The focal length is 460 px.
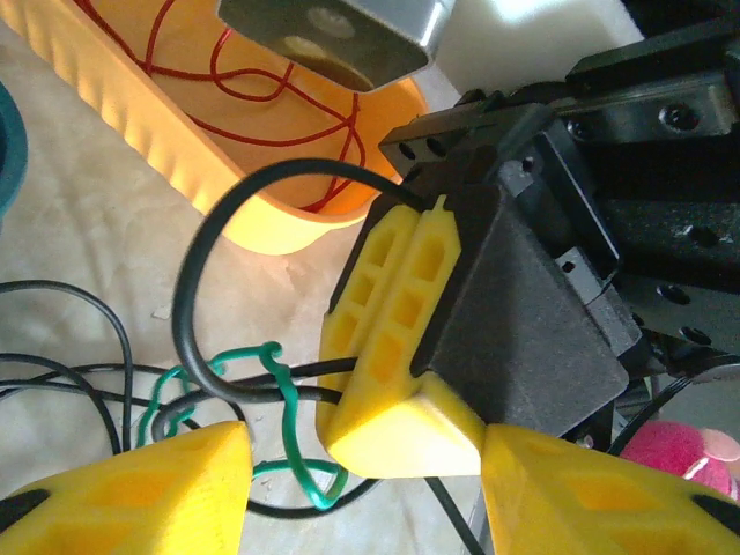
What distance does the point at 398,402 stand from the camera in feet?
0.284

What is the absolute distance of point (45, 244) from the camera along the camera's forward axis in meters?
0.204

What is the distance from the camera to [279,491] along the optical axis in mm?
218

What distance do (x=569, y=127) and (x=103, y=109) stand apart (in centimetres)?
22.4

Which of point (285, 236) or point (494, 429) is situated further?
point (285, 236)

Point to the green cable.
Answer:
(290, 405)

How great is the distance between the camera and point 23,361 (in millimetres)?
180

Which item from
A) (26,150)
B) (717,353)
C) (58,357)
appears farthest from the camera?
(717,353)

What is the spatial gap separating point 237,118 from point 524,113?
234mm

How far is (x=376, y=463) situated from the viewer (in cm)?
10.2

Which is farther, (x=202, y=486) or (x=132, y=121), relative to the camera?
(x=132, y=121)

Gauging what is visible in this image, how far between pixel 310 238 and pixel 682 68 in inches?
7.05

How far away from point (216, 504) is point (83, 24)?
0.198 m

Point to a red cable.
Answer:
(272, 87)

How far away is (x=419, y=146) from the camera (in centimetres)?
12.8

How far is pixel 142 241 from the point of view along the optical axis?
0.750 ft

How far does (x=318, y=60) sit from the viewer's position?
0.107 m

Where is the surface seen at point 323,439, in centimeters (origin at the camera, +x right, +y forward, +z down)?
(-0.9, 10.7, 3.7)

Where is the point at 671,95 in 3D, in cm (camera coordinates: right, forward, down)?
(5.1, 7.5, -3.1)
